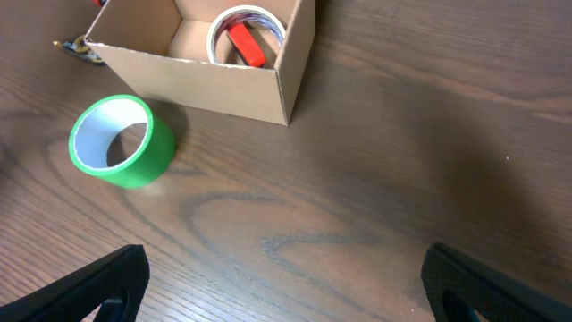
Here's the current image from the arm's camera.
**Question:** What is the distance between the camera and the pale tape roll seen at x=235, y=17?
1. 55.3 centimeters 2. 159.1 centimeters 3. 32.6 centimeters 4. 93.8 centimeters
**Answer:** 3

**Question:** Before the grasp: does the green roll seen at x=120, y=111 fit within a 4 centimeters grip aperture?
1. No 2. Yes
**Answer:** 1

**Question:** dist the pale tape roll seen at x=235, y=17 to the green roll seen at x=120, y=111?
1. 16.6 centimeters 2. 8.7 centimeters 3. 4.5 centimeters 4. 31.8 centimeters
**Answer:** 1

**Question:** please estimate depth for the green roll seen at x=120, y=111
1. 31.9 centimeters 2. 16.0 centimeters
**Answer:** 1

